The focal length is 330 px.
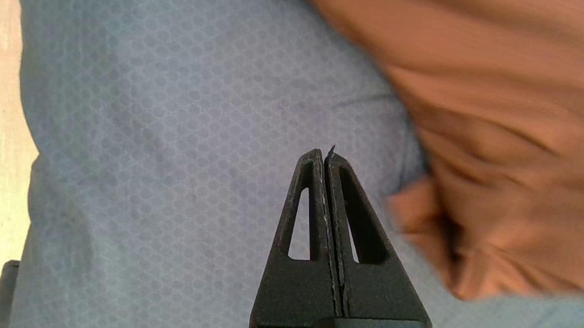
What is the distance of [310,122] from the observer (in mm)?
221

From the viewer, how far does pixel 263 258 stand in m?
0.222

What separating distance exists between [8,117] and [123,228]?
0.661 m

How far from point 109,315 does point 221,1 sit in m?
0.204

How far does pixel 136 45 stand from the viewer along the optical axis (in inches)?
7.33

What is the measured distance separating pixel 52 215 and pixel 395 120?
235 mm

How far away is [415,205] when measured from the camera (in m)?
0.239

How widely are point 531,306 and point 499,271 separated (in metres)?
0.193

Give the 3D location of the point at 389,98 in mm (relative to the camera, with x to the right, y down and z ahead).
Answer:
(71, -48, 241)

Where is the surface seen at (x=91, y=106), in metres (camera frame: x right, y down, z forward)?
(-0.114, -0.033, 0.188)

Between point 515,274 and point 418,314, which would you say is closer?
point 418,314

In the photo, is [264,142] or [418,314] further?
[264,142]

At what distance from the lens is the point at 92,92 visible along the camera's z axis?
187mm

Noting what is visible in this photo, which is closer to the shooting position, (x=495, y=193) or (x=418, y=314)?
(x=418, y=314)

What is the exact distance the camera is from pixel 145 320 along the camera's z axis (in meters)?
0.208

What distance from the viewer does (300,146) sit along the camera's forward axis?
221mm

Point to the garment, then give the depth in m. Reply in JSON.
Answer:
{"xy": [499, 137], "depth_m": 0.199}

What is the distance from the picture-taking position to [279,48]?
0.686ft
